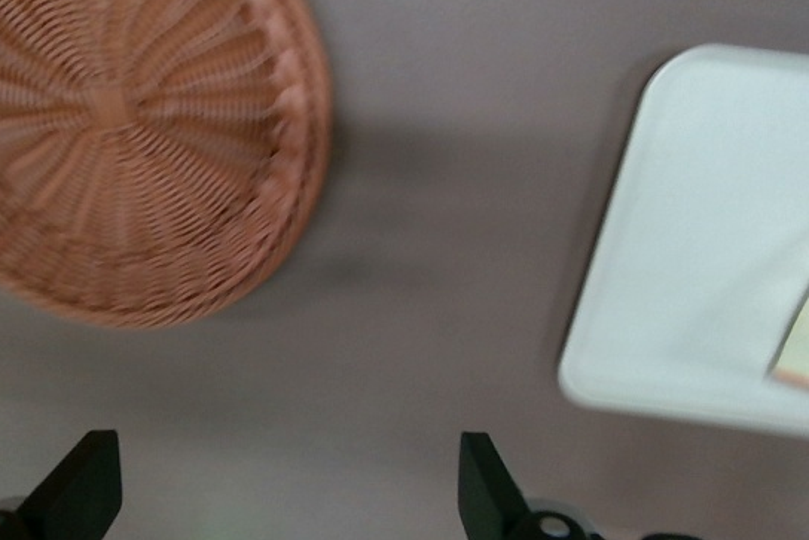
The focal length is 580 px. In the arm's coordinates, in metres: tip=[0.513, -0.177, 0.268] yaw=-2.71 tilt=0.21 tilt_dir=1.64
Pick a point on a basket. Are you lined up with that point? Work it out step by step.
Basket: pixel (97, 81)
Spot straight below the gripper: (346, 193)
Error right in the picture ≈ -0.163 m
Error up in the picture ≈ 0.079 m
Picture right, in the arm's axes = (cos(yaw), sin(yaw)) = (cos(-2.71), sin(-2.71)) = (-0.908, -0.418)
Picture up, in the arm's axes = (-sin(yaw), cos(yaw)) = (0.418, -0.908)
Move = error right · picture right + error up · picture up = -0.163 · (-0.908, -0.418) + 0.079 · (0.418, -0.908) = (0.181, -0.004) m
Goal = tip + move = (0.513, -0.177) + (0.181, -0.004) = (0.694, -0.181) m
Length of the move = √(0.181² + (-0.004)²) = 0.181 m
Lined up (within 0.02 m)? 0.181 ≥ 0.02, so no
